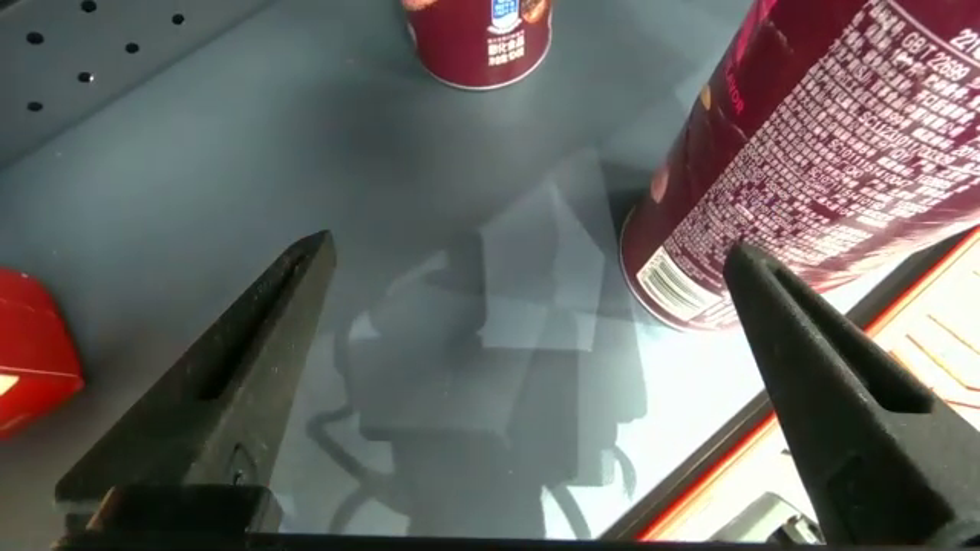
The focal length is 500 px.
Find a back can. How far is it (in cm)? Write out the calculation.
Pixel: (483, 37)
Opposite edges: (415, 45), (548, 45)
Apparent size = 548 - 415 = 133 px
Actual size ≈ 6.1 cm
Distance = focal length × actual size / apparent size = 500 × 6.1 / 133 = 22.9 cm
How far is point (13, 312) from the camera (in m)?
0.181
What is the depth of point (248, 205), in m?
0.225
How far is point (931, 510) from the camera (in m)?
0.065
